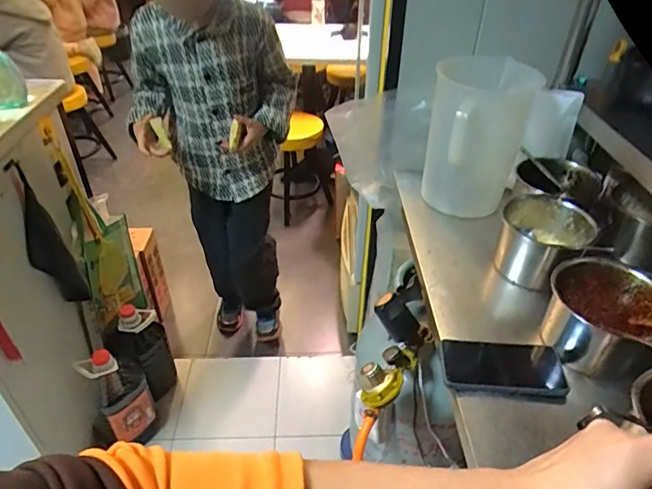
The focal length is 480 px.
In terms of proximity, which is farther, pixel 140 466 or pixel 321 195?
pixel 321 195

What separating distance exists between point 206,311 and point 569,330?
149.4 centimetres

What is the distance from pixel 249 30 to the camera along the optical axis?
3.710ft

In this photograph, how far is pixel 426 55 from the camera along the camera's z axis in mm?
1047

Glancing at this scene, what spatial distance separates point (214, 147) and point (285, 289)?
82.4 cm

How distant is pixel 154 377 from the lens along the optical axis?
1441mm

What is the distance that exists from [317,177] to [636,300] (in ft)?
6.138

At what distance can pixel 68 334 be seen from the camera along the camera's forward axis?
122.2cm

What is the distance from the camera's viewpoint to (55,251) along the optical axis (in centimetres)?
113.9

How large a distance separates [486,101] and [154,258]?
4.382ft

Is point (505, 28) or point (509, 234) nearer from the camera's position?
point (509, 234)

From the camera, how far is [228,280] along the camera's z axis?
1.576 metres

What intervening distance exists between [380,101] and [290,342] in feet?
3.389

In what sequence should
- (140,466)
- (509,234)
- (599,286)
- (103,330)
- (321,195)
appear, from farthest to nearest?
(321,195) → (103,330) → (509,234) → (599,286) → (140,466)

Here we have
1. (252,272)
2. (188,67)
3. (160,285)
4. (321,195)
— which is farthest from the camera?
(321,195)

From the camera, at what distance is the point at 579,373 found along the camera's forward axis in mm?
664

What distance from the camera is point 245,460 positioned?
0.274m

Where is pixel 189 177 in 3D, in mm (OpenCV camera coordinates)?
(-392, -191, 1389)

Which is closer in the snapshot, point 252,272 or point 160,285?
point 252,272

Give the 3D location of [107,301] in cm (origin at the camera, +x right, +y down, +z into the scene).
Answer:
(-63.5, 16.7, 141.0)

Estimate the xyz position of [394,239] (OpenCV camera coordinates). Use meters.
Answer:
(0.175, -0.012, 1.235)

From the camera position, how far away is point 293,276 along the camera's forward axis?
204.3 cm

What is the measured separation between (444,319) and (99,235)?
3.321 feet
